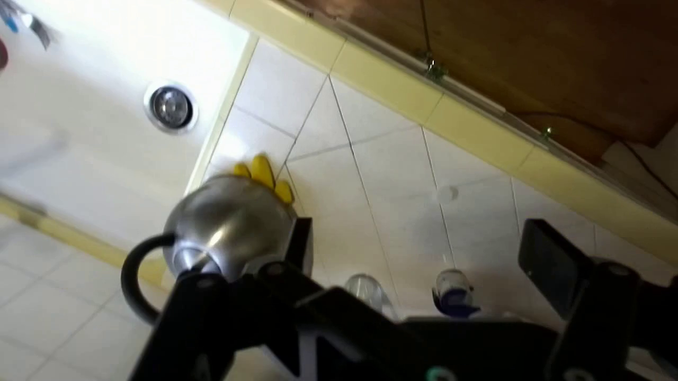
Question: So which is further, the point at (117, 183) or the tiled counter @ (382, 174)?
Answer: point at (117, 183)

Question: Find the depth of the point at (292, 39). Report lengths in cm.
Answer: 52.9

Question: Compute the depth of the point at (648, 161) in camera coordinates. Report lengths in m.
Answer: 1.273

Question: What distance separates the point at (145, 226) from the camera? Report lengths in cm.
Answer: 72.4

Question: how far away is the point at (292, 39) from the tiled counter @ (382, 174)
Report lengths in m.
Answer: 0.234

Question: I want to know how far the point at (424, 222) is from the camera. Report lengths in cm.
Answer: 62.1

